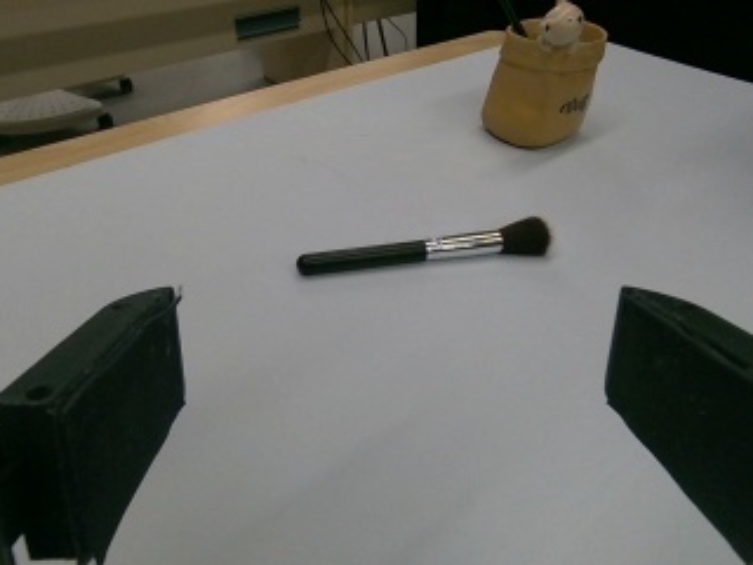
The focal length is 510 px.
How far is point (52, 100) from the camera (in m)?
1.693
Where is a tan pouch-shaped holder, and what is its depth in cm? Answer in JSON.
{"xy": [540, 83], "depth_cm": 37.0}
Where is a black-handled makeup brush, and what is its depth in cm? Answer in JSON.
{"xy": [424, 248], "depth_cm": 29.3}
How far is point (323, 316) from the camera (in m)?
0.266
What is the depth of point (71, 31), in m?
1.232
